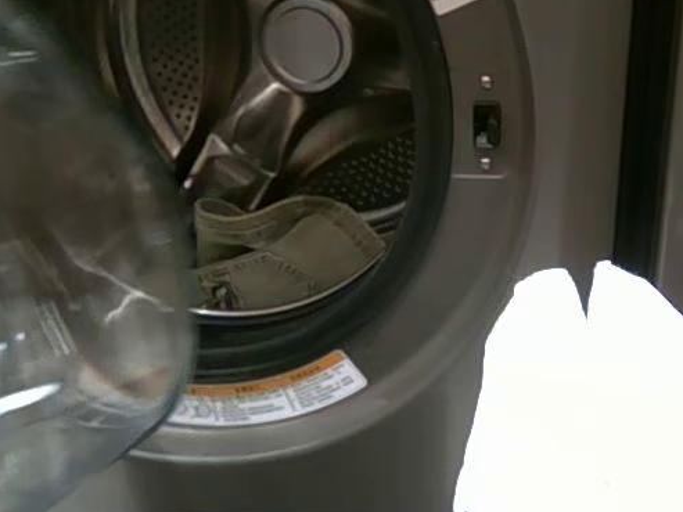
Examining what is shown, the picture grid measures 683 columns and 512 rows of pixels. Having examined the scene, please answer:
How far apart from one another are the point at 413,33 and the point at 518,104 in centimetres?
8.3

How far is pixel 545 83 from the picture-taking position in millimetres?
596

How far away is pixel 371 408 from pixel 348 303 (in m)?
0.093

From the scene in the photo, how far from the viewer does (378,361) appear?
70.9 centimetres

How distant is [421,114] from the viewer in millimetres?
633

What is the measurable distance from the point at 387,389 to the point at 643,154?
270 mm

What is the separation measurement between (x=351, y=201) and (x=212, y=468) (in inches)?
10.69

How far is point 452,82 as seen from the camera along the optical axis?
2.006ft

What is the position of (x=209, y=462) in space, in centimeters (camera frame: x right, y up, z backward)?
(-10.9, -17.7, -78.7)

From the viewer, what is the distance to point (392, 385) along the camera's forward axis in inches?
28.21

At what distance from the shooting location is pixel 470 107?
24.23 inches

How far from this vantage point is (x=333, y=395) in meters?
0.724

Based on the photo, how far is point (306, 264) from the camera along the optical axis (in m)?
0.738

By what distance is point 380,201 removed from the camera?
69.2 cm

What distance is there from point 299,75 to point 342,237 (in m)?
0.125

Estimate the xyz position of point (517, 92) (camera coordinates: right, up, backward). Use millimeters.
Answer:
(118, 110, -601)

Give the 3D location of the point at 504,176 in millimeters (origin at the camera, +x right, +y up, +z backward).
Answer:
(115, 56, -628)

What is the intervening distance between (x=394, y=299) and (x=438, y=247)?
0.186 ft
